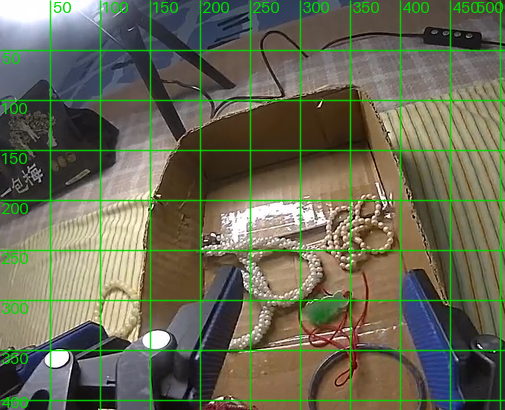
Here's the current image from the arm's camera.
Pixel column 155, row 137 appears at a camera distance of 44.2 cm.
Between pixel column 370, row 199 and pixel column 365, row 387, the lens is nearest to pixel column 365, row 387.
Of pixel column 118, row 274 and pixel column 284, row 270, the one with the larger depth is pixel column 118, row 274.
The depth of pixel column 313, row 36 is 43.1 cm.
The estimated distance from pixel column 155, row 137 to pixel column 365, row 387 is 37.5 cm.
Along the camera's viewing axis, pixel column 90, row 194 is 43.5 cm out.
